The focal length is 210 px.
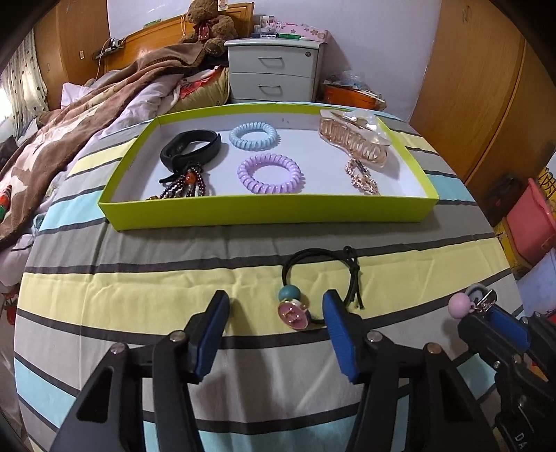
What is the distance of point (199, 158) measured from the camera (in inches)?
6.93

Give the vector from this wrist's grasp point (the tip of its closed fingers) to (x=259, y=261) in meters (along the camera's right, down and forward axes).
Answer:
(-0.010, -0.020, 0.008)

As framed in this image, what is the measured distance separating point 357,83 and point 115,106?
118.6 centimetres

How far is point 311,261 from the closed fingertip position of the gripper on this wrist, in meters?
0.033

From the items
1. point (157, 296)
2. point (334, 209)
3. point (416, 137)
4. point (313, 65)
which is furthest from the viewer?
point (313, 65)

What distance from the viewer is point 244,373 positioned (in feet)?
0.329

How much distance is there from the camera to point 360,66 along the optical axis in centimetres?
87.2

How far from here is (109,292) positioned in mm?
118

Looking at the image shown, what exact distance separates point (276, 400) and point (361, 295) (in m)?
0.083

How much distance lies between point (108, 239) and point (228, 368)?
0.142 m

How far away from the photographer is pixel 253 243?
146 millimetres

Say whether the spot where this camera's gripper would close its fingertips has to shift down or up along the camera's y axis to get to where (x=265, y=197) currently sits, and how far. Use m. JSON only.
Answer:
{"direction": "up", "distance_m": 0.060}

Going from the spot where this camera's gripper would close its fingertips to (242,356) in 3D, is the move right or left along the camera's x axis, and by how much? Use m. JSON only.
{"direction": "left", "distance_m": 0.018}

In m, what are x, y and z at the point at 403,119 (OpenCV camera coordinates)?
(0.846, -0.784, 1.053)

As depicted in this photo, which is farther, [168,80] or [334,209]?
[168,80]

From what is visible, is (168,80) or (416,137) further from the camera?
(168,80)

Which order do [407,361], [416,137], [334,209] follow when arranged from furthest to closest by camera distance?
[416,137] > [334,209] > [407,361]

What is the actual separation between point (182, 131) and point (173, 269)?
0.595 feet

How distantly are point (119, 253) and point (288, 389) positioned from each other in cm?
15.2

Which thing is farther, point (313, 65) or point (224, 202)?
point (313, 65)

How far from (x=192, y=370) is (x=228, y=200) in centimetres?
9.6

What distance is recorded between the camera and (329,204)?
0.448 feet

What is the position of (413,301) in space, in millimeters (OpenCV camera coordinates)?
(99, 45, 124)

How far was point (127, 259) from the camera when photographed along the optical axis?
13.3 centimetres

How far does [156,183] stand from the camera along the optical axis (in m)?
0.175

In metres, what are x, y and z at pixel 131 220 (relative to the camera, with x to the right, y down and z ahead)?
(-0.109, -0.014, 0.137)

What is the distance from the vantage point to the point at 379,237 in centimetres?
15.3
